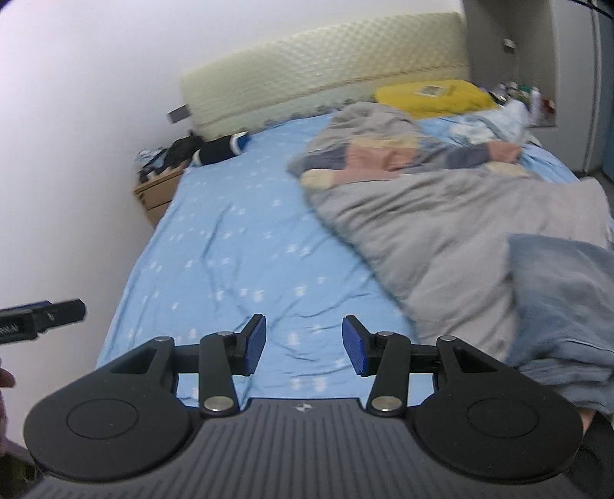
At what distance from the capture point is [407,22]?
1083 millimetres

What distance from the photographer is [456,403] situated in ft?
0.174

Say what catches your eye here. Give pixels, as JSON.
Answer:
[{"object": "blue-grey garment", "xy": [563, 307]}]

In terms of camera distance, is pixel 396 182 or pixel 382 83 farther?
pixel 382 83

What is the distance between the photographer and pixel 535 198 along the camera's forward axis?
47.6 centimetres

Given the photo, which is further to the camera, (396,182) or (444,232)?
(396,182)

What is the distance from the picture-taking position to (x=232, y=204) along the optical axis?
3.465 feet

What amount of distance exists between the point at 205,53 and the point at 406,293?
1.710 metres

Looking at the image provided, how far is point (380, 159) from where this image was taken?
2.672 ft

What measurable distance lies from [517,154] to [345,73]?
1.004 m

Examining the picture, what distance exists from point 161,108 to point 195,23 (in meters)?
0.614

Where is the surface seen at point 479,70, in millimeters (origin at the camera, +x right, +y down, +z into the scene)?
(1010, -1058, 1172)

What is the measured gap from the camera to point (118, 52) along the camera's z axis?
1239 mm

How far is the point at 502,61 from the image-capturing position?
42.82 inches

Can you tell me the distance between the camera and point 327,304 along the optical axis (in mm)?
615

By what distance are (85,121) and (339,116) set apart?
1.396 meters

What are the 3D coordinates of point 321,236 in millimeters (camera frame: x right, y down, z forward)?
(48, -51, 772)

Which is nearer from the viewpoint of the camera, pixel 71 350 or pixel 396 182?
pixel 396 182
